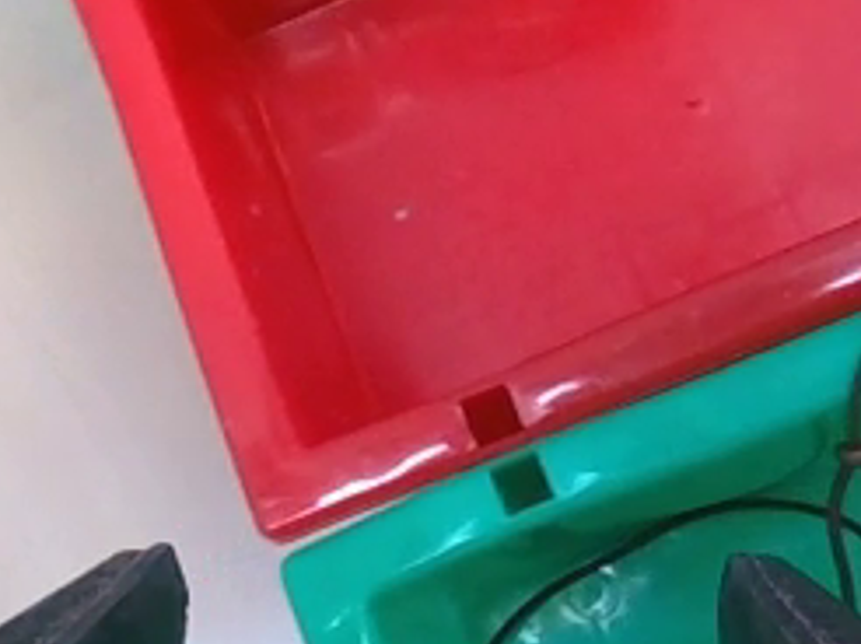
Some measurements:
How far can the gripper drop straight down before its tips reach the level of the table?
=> approximately 107 millimeters
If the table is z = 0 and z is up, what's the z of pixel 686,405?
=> approximately 78 millimeters
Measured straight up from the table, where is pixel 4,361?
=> approximately 0 millimeters
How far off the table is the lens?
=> approximately 256 millimeters
